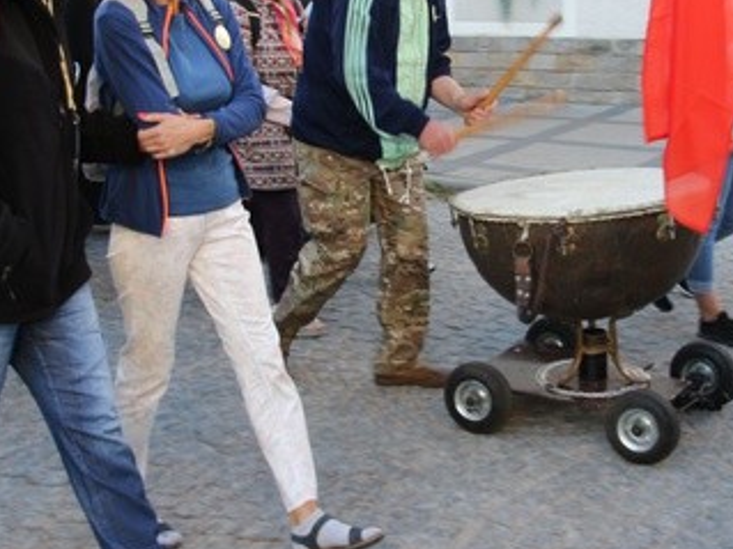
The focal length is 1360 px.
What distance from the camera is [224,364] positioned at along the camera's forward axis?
5.68 m

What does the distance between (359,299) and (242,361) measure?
293 cm

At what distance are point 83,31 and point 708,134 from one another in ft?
7.46

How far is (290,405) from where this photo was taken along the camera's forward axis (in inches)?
149

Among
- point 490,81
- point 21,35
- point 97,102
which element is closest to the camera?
point 21,35

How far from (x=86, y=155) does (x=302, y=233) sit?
254cm

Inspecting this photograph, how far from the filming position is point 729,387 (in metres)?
4.59

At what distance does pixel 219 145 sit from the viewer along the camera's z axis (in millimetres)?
3761

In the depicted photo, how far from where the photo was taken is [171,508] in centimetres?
428

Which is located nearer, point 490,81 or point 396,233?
point 396,233

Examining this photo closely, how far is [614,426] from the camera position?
4.41 meters

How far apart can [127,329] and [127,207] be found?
1.23 ft

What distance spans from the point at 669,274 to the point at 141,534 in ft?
6.70

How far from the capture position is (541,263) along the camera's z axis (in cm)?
441

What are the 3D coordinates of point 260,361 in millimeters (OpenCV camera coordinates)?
(-285, 236, 3753)

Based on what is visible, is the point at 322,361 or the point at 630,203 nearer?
the point at 630,203

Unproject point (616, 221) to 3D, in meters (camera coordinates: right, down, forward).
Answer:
(0.81, -0.17, 4.34)

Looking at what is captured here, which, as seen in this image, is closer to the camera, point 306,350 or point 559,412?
point 559,412

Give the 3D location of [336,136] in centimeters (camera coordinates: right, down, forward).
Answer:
(-11, -50, 497)

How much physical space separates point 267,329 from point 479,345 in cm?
221

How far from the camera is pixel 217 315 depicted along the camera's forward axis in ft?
12.5

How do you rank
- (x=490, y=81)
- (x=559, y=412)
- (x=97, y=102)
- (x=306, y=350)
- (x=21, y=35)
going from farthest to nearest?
(x=490, y=81)
(x=306, y=350)
(x=559, y=412)
(x=97, y=102)
(x=21, y=35)

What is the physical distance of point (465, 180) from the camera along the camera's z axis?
9.56 m
